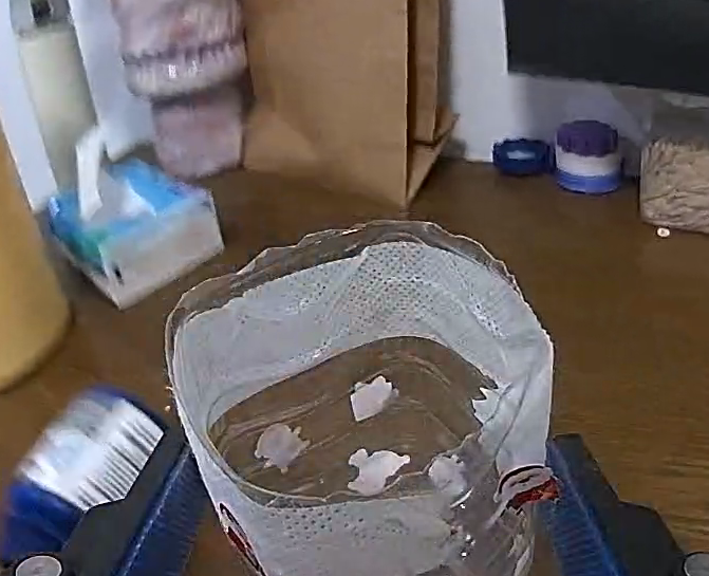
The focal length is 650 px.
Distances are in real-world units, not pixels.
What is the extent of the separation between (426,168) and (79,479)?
0.393 meters

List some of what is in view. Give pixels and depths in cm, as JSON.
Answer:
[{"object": "pink wrapped vase", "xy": [183, 52], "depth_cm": 56.2}]

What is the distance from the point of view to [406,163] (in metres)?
0.526

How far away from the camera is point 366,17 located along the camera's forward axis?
49.1 centimetres

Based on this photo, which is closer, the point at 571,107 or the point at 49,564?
the point at 49,564

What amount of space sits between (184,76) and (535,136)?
33.2 cm

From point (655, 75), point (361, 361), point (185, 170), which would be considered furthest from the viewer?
point (185, 170)

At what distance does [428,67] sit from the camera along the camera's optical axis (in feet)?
1.689

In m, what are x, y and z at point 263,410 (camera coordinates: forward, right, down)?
(0.123, -0.017, 0.024)

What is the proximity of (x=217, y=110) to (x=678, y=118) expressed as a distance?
42.4 cm

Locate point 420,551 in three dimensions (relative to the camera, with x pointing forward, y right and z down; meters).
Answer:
(0.089, 0.009, 0.038)

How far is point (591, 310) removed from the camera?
395 mm

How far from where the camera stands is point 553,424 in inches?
12.71

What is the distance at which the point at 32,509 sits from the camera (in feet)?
0.767

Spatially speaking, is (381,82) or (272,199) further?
(272,199)

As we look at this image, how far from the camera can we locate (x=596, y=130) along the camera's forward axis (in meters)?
0.516

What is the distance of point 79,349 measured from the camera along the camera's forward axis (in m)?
0.425

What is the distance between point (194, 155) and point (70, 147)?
128 mm
